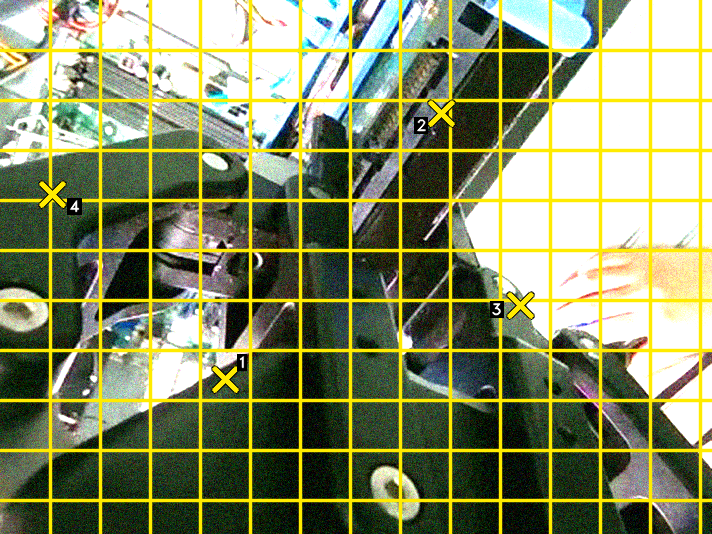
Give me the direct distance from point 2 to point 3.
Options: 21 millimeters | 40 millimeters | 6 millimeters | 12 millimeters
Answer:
40 millimeters
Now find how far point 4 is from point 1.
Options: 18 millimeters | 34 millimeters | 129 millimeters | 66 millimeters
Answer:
34 millimeters
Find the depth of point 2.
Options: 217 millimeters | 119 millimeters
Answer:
119 millimeters
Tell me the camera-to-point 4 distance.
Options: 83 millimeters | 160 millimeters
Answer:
83 millimeters
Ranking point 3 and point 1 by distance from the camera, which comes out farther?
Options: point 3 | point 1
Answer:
point 3
